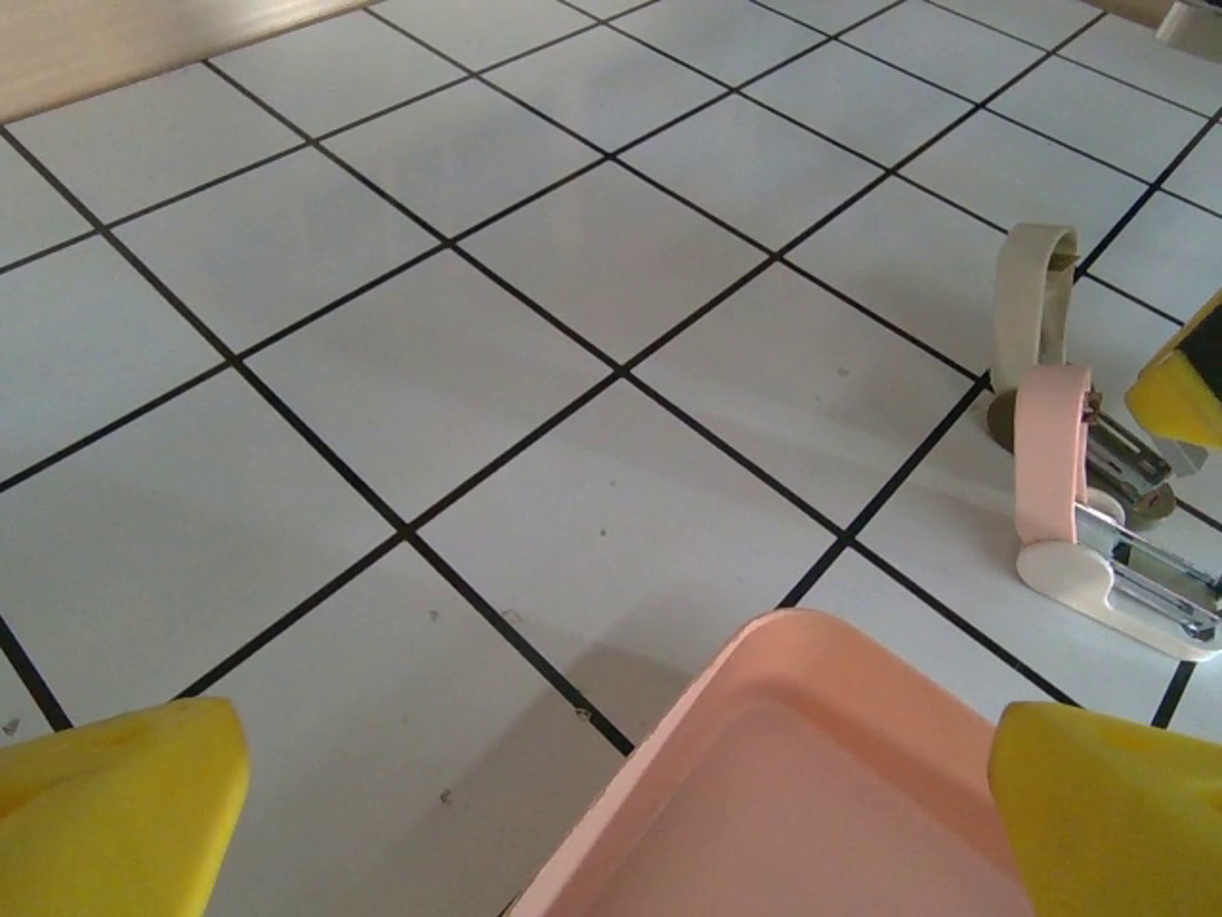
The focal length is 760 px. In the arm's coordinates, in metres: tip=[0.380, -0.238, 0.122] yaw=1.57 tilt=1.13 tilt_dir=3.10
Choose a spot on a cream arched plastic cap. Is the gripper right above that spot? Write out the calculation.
Cream arched plastic cap: at (1032, 304)
Going straight down, the gripper lands at: (585, 870)
Offset right in the picture ~ 0.137 m
Offset up in the picture ~ 0.157 m
Picture right, in the arm's axes = (cos(yaw), sin(yaw)) = (cos(1.57), sin(1.57)) = (0.001, 1.000)
Picture up, in the arm's axes = (-sin(yaw), cos(yaw)) = (-1.000, 0.001)
Move = offset right * picture right + offset up * picture up = 0.137 * (0.001, 1.000) + 0.157 * (-1.000, 0.001) = (-0.157, 0.137) m
Target = tip + move = (0.380, -0.238) + (-0.157, 0.137) = (0.223, -0.101) m
Length of the move = sqrt((-0.157)**2 + 0.137**2) = 0.208 m
Lined up (within 0.02 m)? 0.208 >= 0.02, so no
